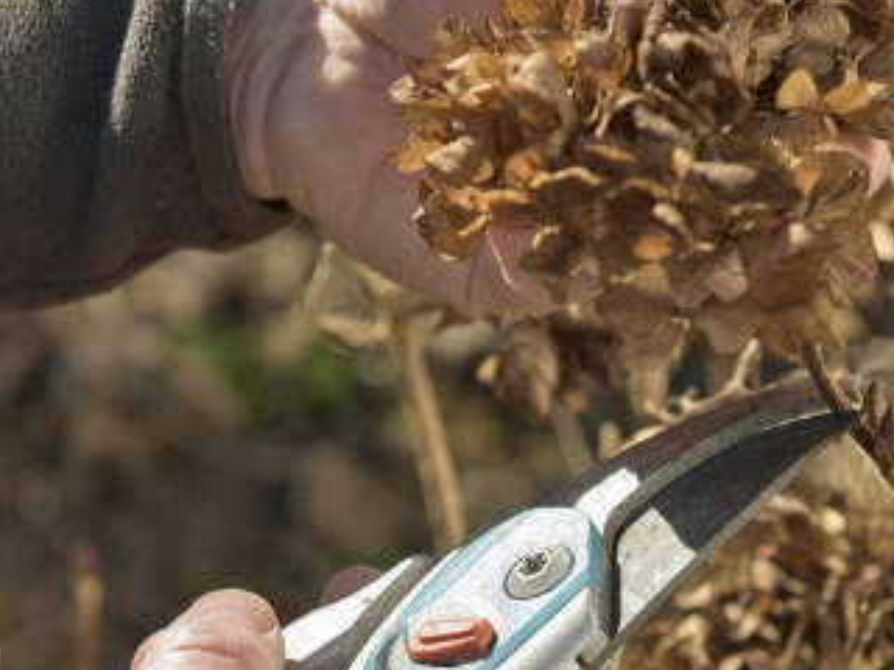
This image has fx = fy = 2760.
Input: Please determine how far apart pixel x=451, y=649 and the secateur blade located at x=691, y=498 are. Answer in a sentence.
Output: Pixel x=451, y=649 and the secateur blade located at x=691, y=498 sit about 2.2 inches from each other.
Input: What's the depth of the pruning shears located at x=495, y=632 in this frame? Answer in a sentence.
Output: From the viewpoint of this photo, the pruning shears located at x=495, y=632 are 21.3 inches away.
Input: In this picture, how far from the camera is the secateur blade located at x=691, y=498? Answer in a sentence.
Output: Relative to the camera, the secateur blade located at x=691, y=498 sits at a depth of 21.4 inches.
Input: In this picture, how far from the camera is pixel x=736, y=643? Answer in a sentence.
Output: Relative to the camera, pixel x=736, y=643 sits at a depth of 23.3 inches.
Input: From the camera, how far is pixel x=716, y=481? Answer in a sentence.
Output: The camera's distance to pixel x=716, y=481 comes out to 21.3 inches.
Input: How far is pixel x=711, y=157 from me, looking through this camera? Answer in a sentence.
Output: From the viewpoint of this photo, pixel x=711, y=157 is 18.1 inches away.
